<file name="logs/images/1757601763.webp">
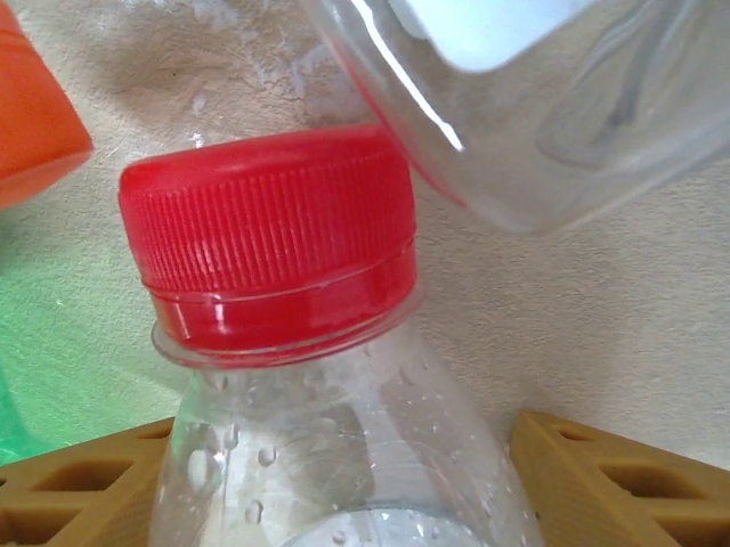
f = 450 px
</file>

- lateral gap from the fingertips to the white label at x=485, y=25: 16 millimeters right
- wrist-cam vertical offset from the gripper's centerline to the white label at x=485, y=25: 75 millimeters up
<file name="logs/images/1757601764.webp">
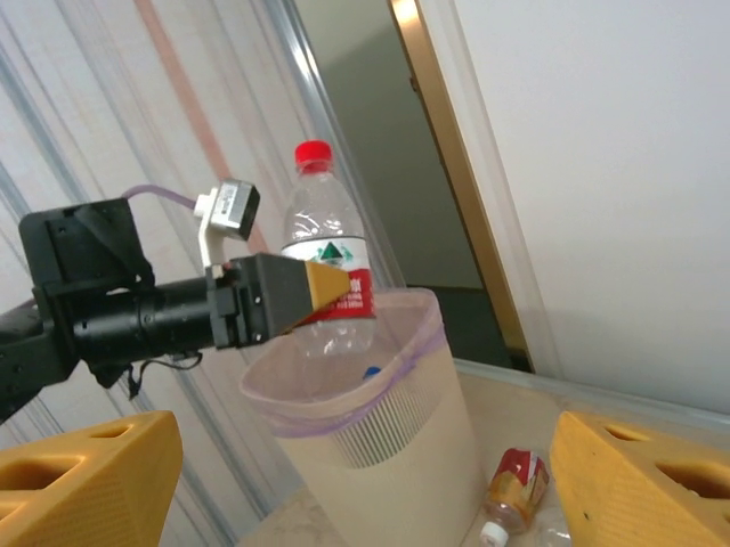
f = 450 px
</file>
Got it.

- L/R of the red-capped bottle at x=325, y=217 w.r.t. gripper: Left
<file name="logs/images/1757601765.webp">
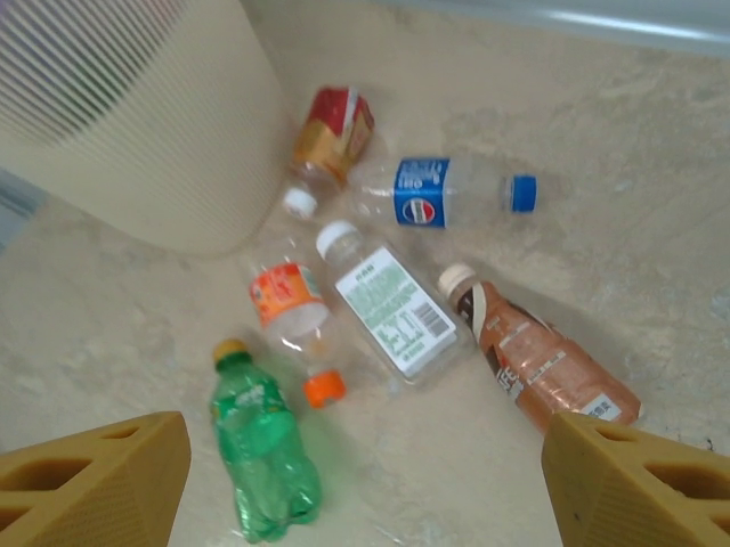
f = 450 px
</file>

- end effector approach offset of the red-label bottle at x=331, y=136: 364 millimeters
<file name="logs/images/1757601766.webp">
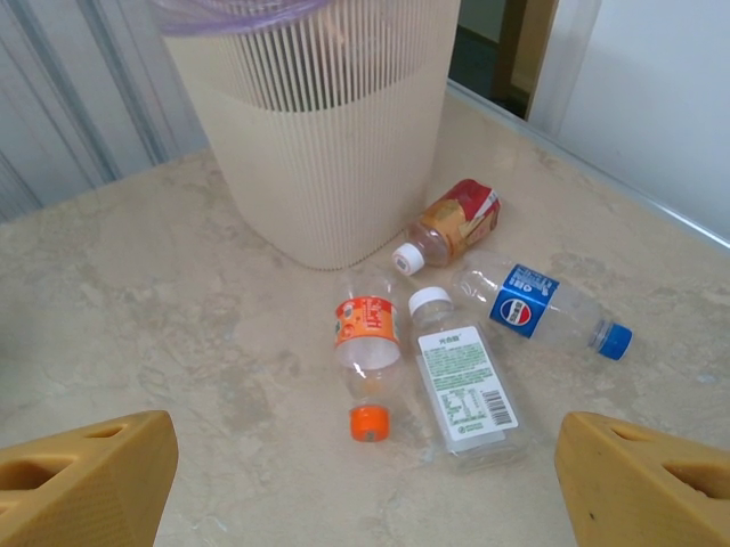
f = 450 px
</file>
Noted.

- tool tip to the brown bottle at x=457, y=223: 390 millimeters
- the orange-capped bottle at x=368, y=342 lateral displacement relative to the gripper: 1 millimeter right
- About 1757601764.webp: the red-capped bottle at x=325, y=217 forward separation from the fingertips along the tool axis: 269 millimeters
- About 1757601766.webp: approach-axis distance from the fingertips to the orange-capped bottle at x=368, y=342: 238 millimeters
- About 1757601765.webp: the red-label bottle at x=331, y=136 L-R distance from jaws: 34 millimeters left
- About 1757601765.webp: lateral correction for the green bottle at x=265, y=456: Left
